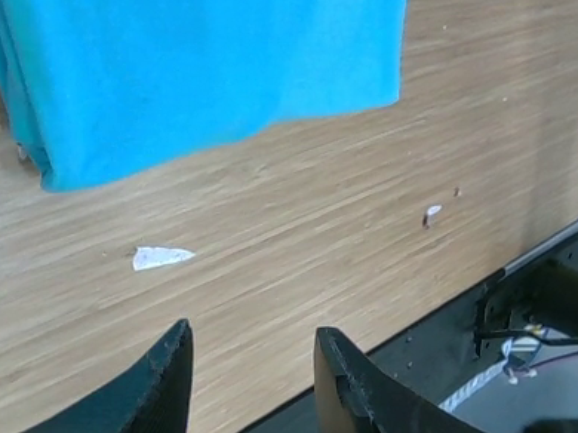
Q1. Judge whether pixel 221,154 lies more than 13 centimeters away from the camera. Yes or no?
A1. Yes

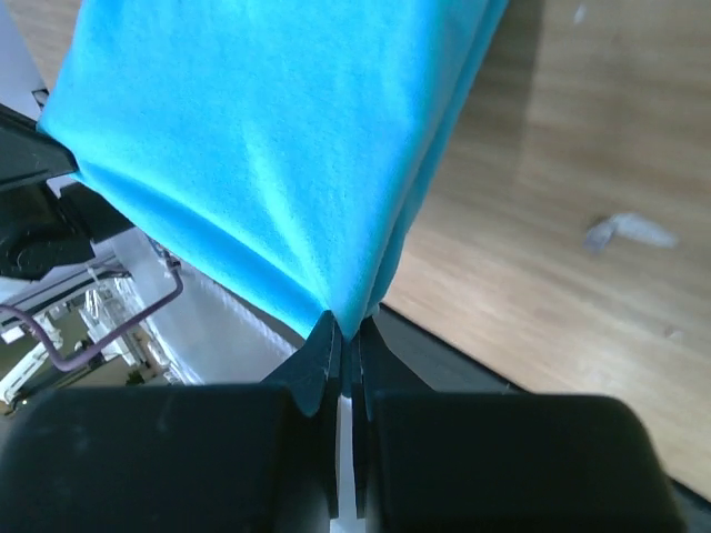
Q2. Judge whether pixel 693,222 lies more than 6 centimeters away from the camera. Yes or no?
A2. Yes

